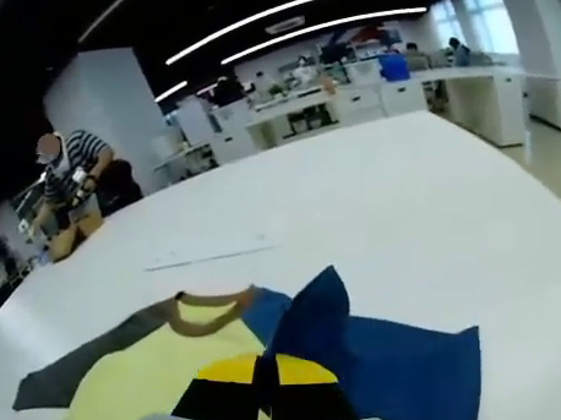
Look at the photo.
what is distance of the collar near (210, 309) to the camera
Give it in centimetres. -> Estimated at 29.0 cm.
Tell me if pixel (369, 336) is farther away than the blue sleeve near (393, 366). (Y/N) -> Y
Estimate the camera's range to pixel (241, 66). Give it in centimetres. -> It's 495.2 cm away.
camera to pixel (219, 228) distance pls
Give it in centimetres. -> I'd estimate 49.3 cm.
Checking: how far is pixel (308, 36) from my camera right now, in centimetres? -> Its depth is about 455.7 cm.
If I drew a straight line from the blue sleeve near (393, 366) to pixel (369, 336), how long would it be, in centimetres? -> They're about 3.8 cm apart.
